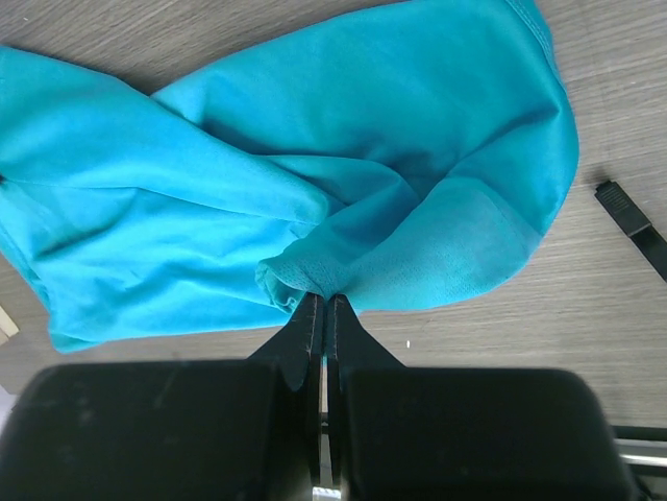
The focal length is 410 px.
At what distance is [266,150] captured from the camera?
0.294 metres

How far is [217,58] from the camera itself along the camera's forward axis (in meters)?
0.283

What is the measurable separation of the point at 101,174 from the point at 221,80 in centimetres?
12.5

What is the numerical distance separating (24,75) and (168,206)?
0.496 ft

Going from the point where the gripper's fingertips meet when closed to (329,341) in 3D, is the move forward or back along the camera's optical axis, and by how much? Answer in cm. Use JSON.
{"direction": "back", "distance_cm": 5.1}

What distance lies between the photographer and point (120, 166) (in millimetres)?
307

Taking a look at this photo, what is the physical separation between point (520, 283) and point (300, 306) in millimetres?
227

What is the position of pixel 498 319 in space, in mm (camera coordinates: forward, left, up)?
(321, -129, -55)

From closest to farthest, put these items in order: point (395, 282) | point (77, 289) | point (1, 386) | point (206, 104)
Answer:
1. point (395, 282)
2. point (206, 104)
3. point (77, 289)
4. point (1, 386)

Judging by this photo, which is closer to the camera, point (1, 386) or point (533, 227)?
point (533, 227)

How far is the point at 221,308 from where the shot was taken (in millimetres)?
360

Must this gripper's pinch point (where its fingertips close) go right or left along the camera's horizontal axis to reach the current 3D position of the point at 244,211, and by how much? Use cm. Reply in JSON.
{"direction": "left", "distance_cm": 6.4}

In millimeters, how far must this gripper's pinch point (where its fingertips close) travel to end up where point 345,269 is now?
13

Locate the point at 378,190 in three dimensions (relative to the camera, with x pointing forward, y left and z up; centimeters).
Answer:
(26.1, -2.8, 3.8)

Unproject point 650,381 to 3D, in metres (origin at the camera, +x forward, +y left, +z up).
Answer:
(0.307, -0.240, -0.100)

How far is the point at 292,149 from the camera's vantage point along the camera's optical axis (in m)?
0.289

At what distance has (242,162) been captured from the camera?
28.3 centimetres

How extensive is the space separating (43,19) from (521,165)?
0.361 m

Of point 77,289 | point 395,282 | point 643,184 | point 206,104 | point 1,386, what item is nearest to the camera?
point 395,282

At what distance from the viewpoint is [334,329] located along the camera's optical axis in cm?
10.5

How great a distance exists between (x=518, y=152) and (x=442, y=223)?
0.069 m

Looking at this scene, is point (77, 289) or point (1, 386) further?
point (1, 386)

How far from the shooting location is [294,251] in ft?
0.516

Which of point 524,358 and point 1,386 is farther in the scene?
point 1,386

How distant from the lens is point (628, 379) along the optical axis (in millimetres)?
313

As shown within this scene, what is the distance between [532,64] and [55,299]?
1.468 feet

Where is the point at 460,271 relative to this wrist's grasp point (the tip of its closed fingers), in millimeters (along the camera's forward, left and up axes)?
(31, -58, 8)
